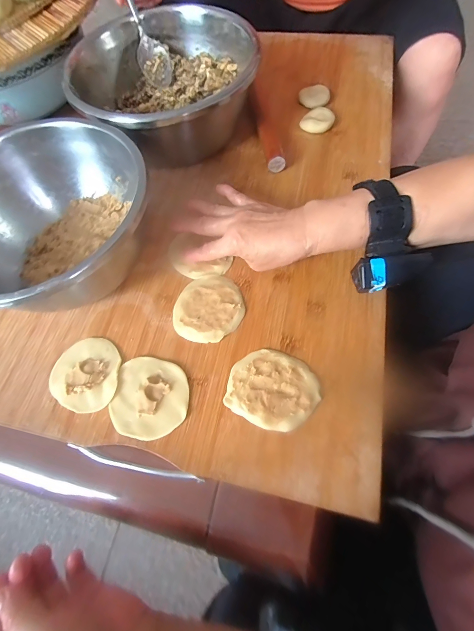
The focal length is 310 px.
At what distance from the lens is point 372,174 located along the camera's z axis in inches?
16.47

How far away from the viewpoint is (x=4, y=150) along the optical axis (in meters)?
0.354

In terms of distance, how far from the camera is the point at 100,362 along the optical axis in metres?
0.328

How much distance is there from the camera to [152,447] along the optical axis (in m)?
0.293

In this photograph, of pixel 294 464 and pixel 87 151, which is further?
pixel 87 151

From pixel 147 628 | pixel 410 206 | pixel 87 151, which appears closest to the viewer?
pixel 147 628

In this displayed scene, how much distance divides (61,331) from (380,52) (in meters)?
0.664

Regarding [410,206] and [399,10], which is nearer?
[410,206]

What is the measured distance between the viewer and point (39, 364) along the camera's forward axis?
1.109 feet

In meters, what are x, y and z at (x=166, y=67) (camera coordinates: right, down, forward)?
(-0.106, -0.371, 0.462)

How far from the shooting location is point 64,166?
39.4 cm

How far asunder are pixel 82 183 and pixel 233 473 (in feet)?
1.306

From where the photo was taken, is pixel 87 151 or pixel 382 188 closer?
pixel 382 188

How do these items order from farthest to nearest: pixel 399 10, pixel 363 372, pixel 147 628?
pixel 399 10 > pixel 363 372 > pixel 147 628

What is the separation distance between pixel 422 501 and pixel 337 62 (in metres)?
0.638

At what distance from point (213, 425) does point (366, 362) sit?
165 mm

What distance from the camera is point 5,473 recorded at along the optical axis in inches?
12.76

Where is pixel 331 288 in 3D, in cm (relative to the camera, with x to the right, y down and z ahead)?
(10.7, -3.1, 35.0)

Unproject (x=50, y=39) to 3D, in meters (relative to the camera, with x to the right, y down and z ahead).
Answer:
(-0.250, -0.370, 0.413)

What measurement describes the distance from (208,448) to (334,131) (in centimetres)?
46.0

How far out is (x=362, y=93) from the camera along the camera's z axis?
48.3 cm

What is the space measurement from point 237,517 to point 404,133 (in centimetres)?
71.1

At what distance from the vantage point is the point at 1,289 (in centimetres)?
33.0
